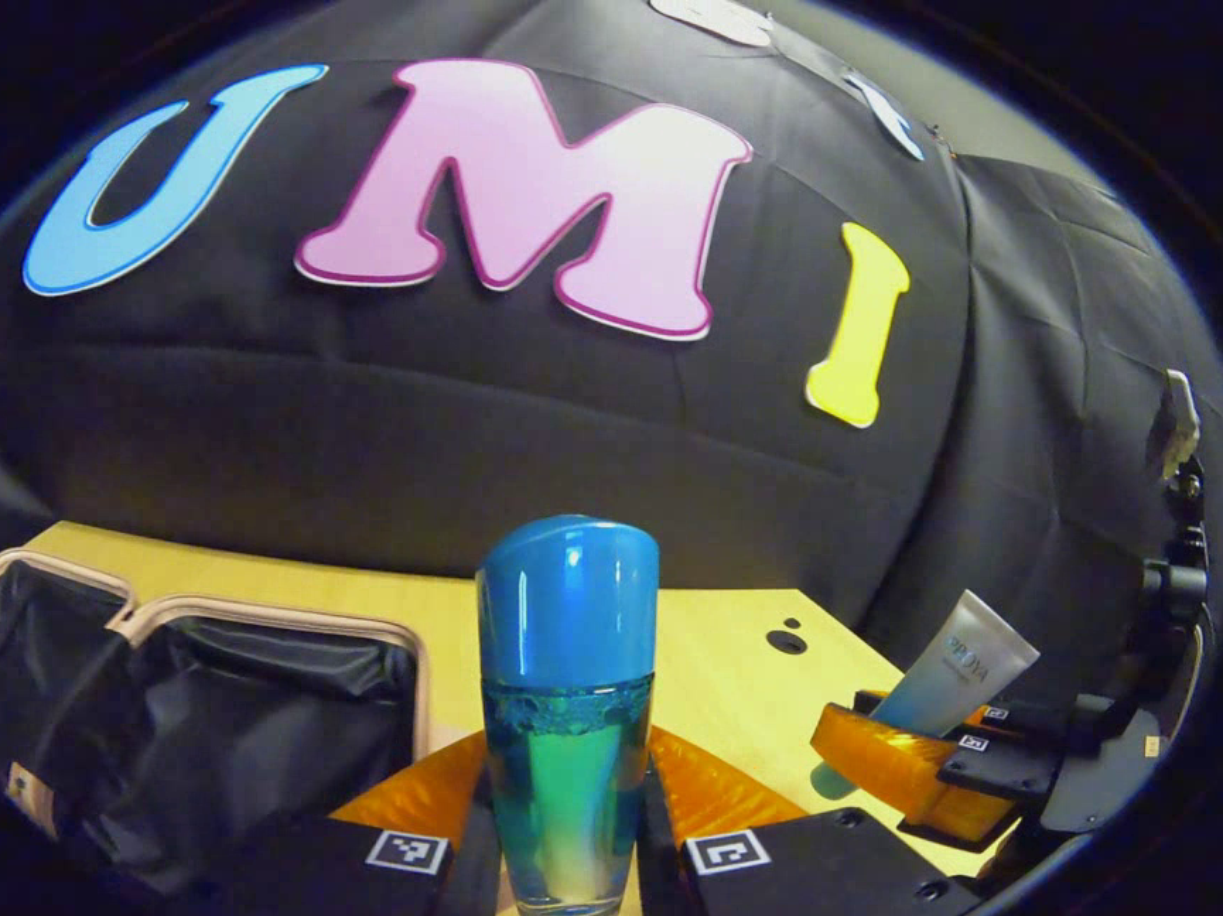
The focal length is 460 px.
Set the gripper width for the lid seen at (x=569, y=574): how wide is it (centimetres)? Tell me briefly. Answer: Measured across, the lid seen at (x=569, y=574) comes to 3.8 cm.
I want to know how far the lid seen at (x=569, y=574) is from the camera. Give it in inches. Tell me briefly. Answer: From the lens, the lid seen at (x=569, y=574) is about 3.6 in away.
